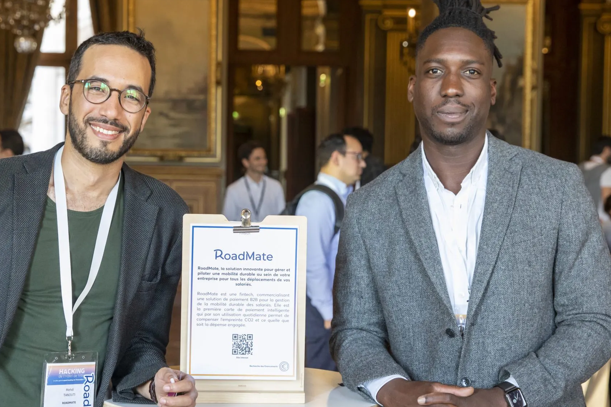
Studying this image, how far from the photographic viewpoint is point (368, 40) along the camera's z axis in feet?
46.2

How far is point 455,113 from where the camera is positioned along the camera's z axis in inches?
78.4

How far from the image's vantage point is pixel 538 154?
2.12 m

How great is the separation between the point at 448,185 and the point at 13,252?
38.7 inches

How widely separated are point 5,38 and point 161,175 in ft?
20.2

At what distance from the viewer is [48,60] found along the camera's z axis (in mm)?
15904

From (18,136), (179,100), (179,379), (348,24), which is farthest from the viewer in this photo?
(348,24)

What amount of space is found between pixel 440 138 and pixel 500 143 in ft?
0.58

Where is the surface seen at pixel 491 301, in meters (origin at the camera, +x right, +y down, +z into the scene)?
(0.39, 0.21, 1.96)

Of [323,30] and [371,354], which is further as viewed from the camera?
[323,30]

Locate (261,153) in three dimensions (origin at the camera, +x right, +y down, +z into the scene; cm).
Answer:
(-40, -45, 820)

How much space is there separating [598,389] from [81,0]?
13325mm

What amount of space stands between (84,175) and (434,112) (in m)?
0.81

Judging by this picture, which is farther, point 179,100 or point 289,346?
point 179,100

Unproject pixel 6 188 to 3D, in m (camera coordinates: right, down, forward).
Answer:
(-0.67, -0.03, 2.00)

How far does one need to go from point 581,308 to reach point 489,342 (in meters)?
0.20

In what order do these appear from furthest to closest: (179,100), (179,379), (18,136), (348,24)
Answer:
(348,24)
(179,100)
(18,136)
(179,379)

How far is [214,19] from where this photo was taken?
31.4ft

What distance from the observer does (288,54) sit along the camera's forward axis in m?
14.5

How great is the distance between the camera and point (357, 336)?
2081 mm

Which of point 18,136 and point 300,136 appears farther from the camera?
point 300,136

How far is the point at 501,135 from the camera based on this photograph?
7297mm

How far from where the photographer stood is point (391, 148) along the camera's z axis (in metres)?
13.8
